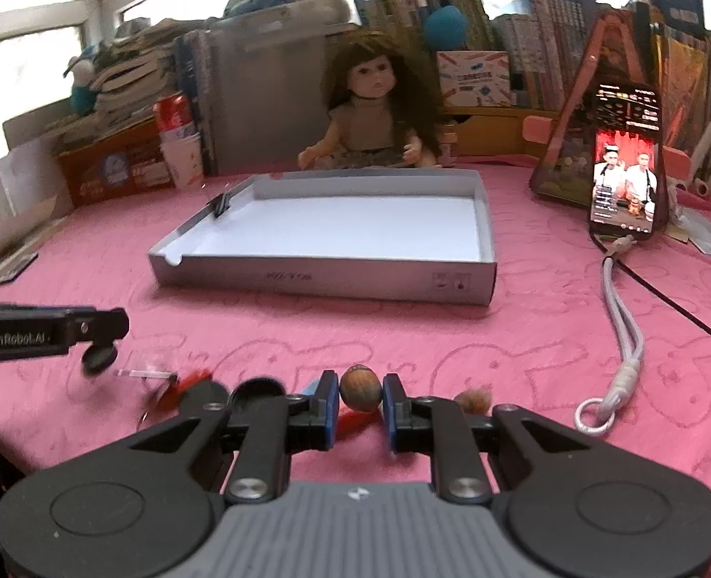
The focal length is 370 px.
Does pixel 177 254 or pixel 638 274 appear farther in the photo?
pixel 177 254

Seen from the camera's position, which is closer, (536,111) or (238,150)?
(536,111)

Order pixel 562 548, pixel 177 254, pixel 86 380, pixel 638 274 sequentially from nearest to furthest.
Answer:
pixel 562 548 → pixel 86 380 → pixel 638 274 → pixel 177 254

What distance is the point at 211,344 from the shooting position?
0.256 meters

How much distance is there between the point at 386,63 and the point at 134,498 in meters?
0.556

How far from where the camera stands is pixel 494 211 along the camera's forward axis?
1.310 ft

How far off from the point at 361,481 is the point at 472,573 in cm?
13.6

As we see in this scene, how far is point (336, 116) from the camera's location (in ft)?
1.760

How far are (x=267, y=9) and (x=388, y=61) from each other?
27.5 cm

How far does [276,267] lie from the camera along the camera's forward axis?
28.3 centimetres

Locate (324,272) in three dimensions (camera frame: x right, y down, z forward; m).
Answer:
(-0.023, -0.012, 0.276)

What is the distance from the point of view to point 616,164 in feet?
1.008

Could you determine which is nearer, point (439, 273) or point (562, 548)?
point (562, 548)

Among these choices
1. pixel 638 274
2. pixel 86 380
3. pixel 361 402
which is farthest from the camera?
pixel 638 274

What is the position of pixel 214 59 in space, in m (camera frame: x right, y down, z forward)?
(-0.266, -0.431, 0.570)

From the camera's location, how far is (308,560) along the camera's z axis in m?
0.040

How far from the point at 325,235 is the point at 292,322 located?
0.455ft

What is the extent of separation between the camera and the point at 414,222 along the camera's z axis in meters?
0.387

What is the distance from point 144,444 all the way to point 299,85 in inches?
25.47

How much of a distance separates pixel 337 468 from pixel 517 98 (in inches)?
23.67

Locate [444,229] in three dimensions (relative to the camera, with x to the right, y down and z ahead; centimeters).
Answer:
(9.0, -6.0, 36.8)

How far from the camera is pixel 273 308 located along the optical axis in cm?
28.4

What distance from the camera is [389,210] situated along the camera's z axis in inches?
16.46
